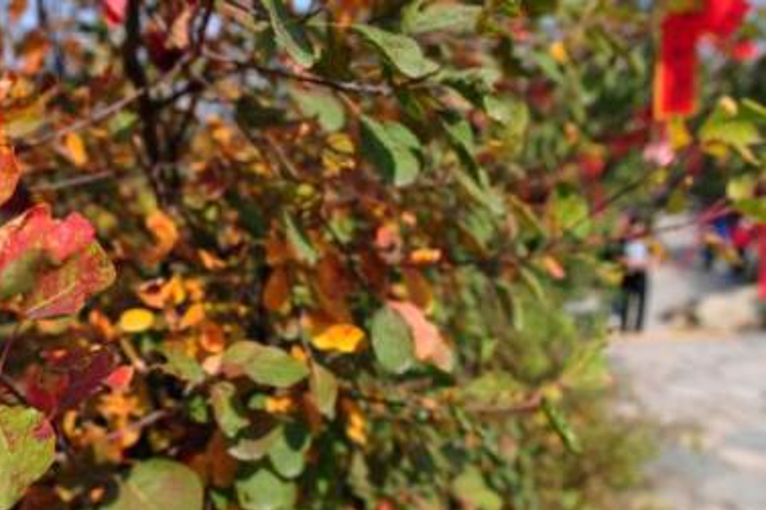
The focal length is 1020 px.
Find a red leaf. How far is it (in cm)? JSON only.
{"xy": [29, 269], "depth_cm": 29.2}
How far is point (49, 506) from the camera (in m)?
0.47
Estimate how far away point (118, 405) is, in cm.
51.7
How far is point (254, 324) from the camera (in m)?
0.57
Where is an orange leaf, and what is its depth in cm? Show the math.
Position in the image: (423, 334)
Opposite edges: (399, 301), (448, 366)
Apparent span = √((448 − 399)² + (366 − 301)²) = 81 px
Real span ≈ 3.9 cm
Distance from the camera = focal length × real span ÷ apparent span = 1020 × 3.9 ÷ 81 = 49.1 cm
